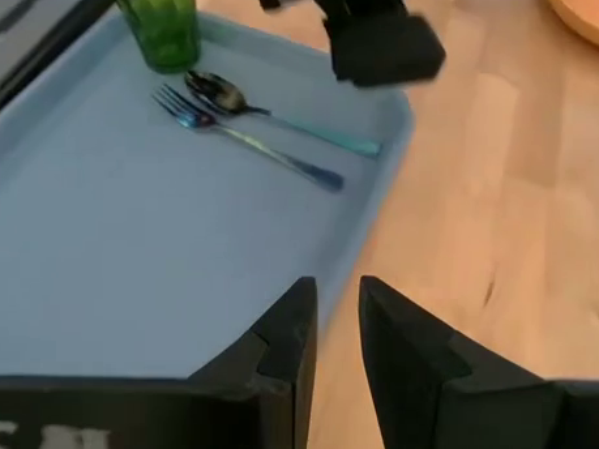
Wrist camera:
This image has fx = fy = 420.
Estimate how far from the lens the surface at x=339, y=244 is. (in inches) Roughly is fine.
Approximately 14in
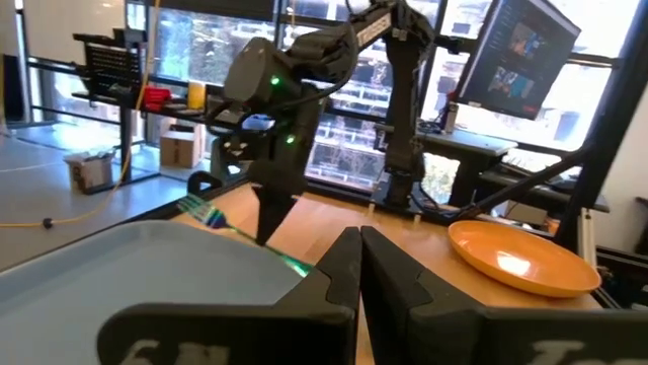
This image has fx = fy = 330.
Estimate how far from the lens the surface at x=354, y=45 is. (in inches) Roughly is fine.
Approximately 17in
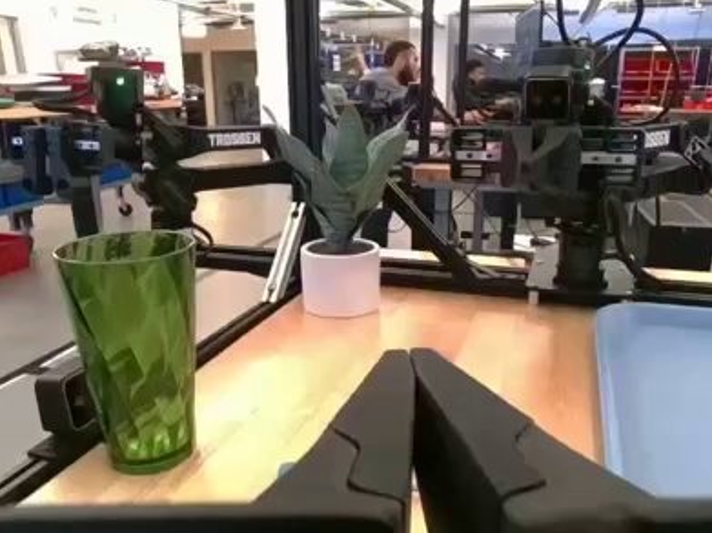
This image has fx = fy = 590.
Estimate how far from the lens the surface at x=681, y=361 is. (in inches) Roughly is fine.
Approximately 23in
